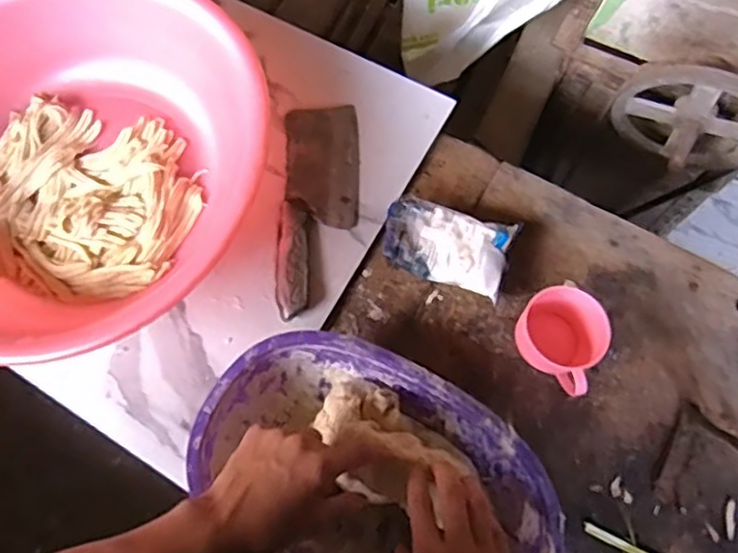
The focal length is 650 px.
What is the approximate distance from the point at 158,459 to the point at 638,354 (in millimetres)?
478

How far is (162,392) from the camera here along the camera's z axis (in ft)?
2.074

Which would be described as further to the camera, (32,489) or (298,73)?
(32,489)

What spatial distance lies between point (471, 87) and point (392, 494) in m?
0.818

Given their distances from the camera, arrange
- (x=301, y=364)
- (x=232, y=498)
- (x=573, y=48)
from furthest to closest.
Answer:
(x=573, y=48) → (x=301, y=364) → (x=232, y=498)

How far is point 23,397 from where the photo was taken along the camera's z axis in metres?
1.419

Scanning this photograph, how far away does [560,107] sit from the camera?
1.084 metres

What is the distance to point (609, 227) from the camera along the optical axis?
71.6cm

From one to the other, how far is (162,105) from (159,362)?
292 mm

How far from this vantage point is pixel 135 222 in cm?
65.4

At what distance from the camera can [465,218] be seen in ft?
2.224

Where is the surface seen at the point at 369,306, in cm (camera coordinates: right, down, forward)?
(-0.2, 2.9, 67.9)

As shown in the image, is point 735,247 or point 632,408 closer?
point 632,408

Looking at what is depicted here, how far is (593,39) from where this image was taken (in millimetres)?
972

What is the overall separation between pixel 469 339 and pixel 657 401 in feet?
0.605

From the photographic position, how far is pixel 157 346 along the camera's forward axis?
2.111ft

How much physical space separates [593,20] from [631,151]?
294 millimetres

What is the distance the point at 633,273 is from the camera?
0.705 m

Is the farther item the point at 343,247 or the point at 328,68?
the point at 328,68

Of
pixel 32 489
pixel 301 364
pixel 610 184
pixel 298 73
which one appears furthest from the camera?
pixel 32 489

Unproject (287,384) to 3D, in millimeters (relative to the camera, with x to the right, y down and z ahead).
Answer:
(-79, 102, 631)

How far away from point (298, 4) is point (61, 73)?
0.674 m

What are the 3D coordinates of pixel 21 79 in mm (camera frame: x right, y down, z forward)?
(-393, -222, 685)
